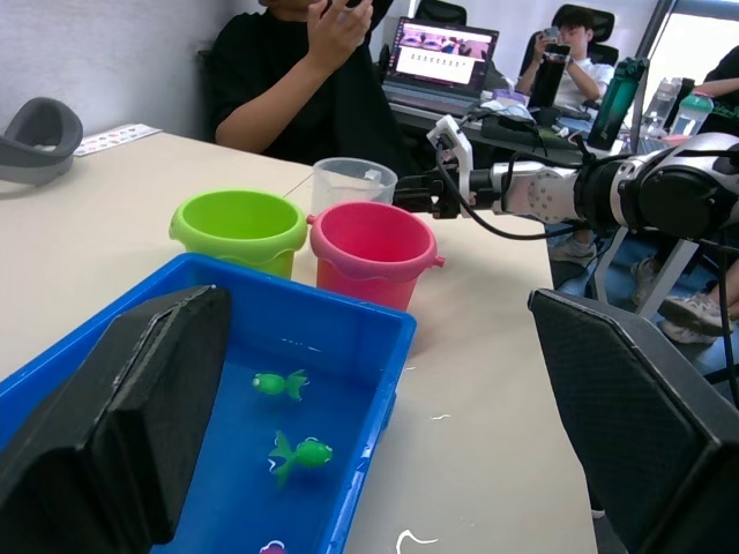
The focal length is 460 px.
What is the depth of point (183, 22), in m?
0.845
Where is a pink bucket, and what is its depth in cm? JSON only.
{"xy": [373, 248], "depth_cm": 45.2}
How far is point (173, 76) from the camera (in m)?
0.858
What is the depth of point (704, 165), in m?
0.345
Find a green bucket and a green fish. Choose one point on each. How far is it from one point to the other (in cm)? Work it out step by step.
Green bucket: at (255, 230), depth ≈ 44.8 cm
Green fish: at (268, 383), depth ≈ 32.3 cm
Gap in the image plane ≈ 12.8 cm
Depth gap = 44.8 - 32.3 = 12.5 cm
Distance = √(gap in the image plane² + depth gap²) = √(12.8² + 12.5²) = 17.9 cm
